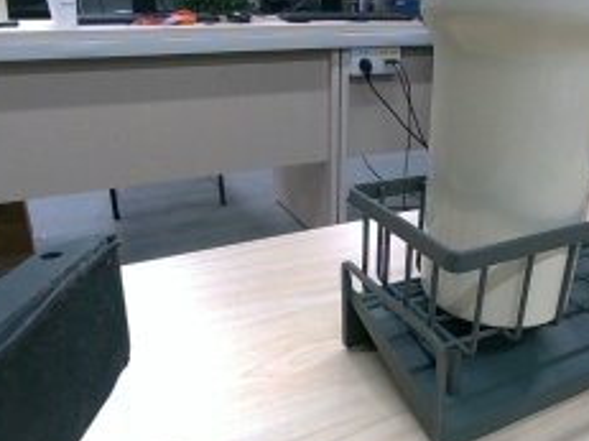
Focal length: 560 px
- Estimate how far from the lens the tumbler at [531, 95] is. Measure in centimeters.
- Approx. 21.5 cm.
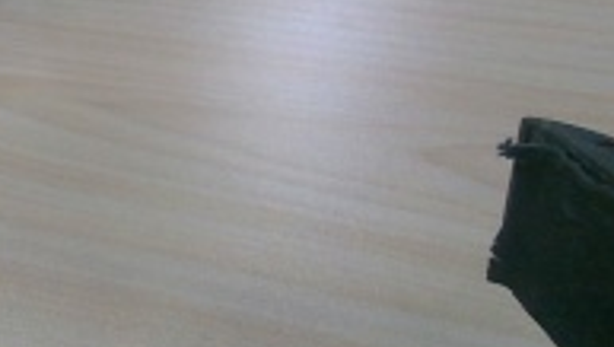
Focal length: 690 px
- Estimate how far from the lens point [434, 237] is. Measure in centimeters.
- Approx. 17.6 cm.
